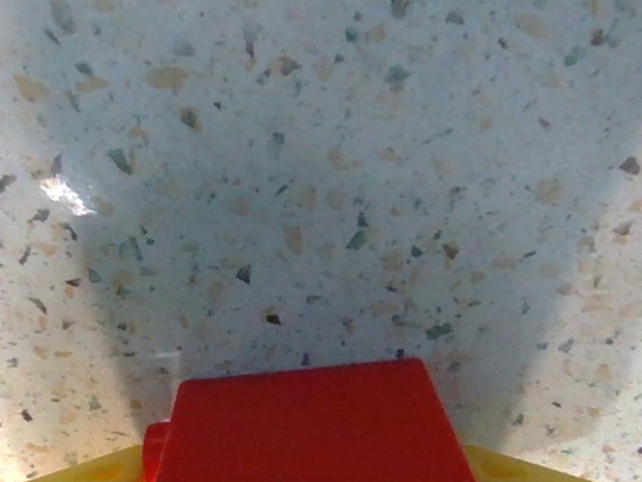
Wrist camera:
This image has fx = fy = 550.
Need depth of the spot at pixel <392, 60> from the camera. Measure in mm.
70 millimetres

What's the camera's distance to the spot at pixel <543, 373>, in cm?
8.9 centimetres

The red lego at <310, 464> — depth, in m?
0.067 metres

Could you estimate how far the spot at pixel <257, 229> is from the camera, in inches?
3.0 inches

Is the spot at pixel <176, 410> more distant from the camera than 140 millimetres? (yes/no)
No

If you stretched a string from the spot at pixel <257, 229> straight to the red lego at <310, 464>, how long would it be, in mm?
32 millimetres

